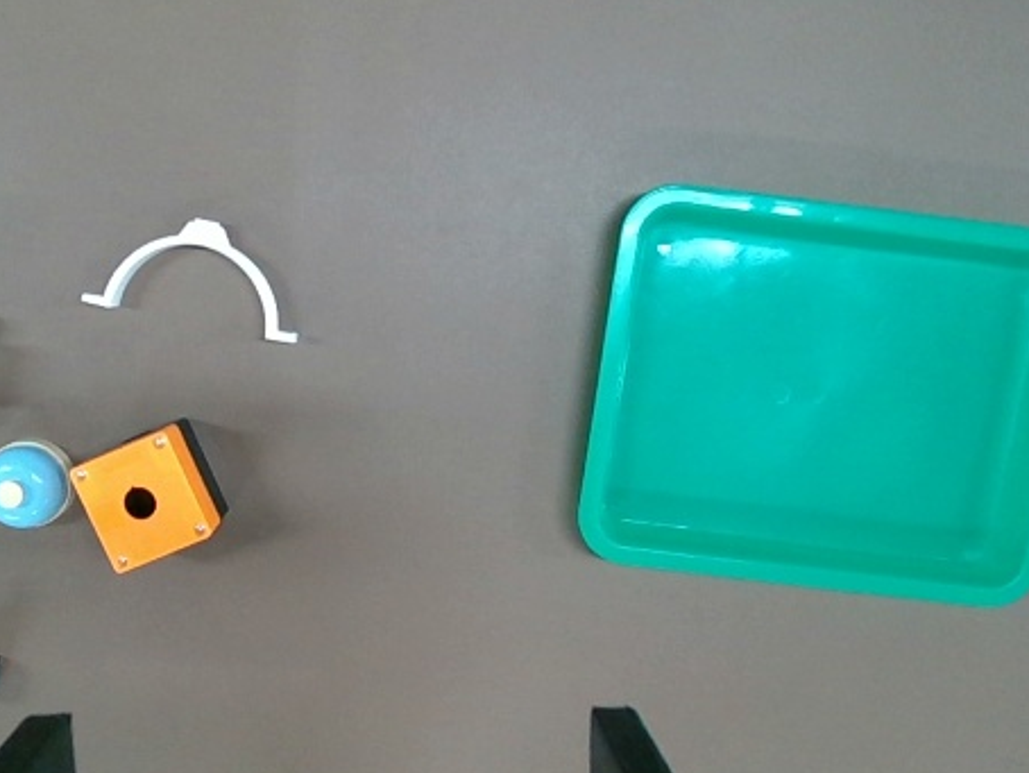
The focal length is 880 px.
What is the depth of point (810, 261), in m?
0.61
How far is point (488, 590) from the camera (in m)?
0.65
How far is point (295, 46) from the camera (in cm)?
60.0
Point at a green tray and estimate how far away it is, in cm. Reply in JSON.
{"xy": [842, 391], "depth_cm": 62.7}
